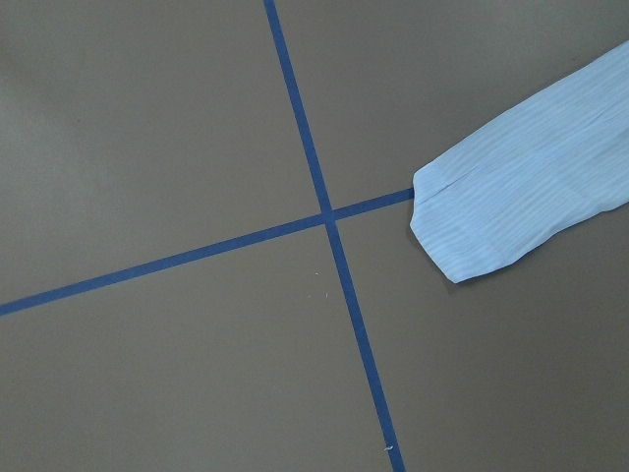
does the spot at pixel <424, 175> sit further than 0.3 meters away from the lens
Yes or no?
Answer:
yes
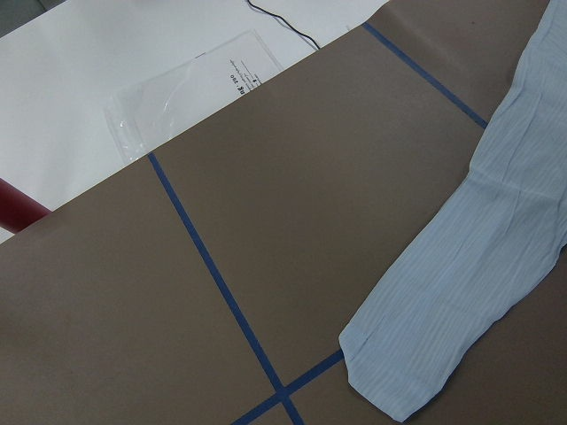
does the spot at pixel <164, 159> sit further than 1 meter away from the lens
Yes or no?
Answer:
no
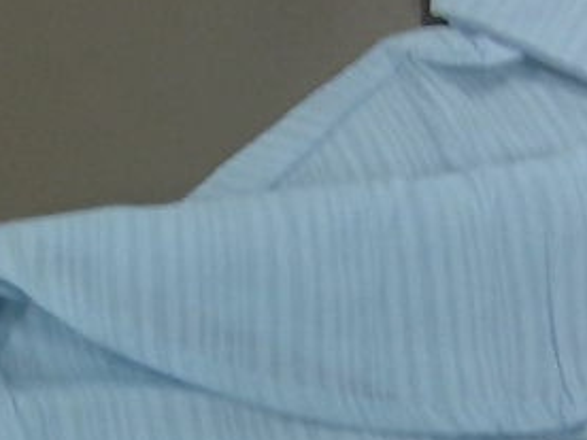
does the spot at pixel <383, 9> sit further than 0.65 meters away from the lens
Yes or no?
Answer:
no
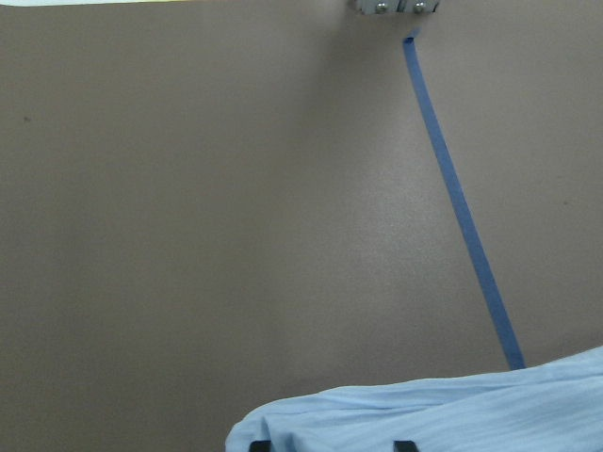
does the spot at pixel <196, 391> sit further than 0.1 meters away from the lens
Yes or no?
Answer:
yes
